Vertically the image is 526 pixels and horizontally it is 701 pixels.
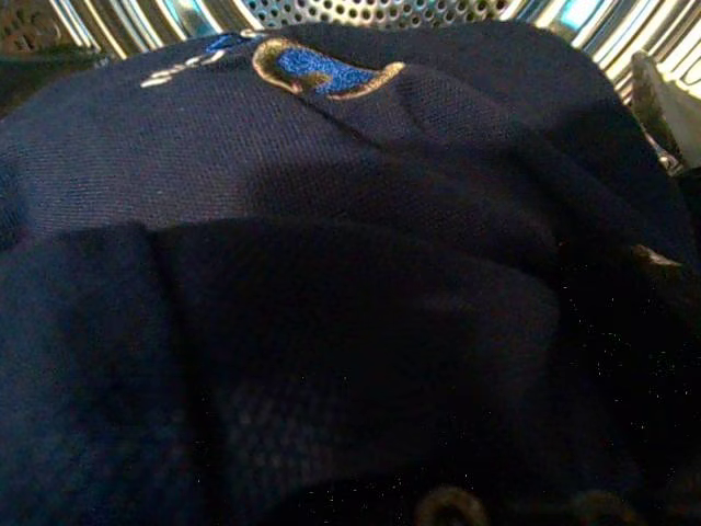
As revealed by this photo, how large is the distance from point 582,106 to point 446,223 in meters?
0.062

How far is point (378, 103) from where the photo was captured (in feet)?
0.296

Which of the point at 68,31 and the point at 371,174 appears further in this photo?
the point at 68,31

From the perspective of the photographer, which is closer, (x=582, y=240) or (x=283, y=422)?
(x=283, y=422)

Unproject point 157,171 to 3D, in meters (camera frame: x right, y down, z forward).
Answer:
(-0.033, -0.015, 0.076)

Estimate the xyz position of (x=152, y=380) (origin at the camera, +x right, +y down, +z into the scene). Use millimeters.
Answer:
(-27, 17, 60)

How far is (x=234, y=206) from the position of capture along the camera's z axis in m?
0.073

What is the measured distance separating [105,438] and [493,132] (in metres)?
0.088

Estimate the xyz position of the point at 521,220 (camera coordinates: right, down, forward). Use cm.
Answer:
(3.3, -0.7, 8.6)

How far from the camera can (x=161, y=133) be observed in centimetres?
8.0

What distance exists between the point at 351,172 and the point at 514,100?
6.0 cm

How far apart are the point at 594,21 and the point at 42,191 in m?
0.483

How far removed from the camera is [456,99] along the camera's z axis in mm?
93

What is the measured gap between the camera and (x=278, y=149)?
0.076 metres

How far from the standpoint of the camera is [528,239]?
0.086 metres

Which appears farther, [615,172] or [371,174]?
[615,172]

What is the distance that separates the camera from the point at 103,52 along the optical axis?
417mm

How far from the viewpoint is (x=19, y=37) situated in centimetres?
38.6

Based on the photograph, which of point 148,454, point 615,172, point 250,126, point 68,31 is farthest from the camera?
point 68,31

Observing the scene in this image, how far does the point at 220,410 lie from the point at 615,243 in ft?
0.260

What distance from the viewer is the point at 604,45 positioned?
1.372ft

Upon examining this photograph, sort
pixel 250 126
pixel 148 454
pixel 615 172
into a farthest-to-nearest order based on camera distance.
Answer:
pixel 615 172
pixel 250 126
pixel 148 454
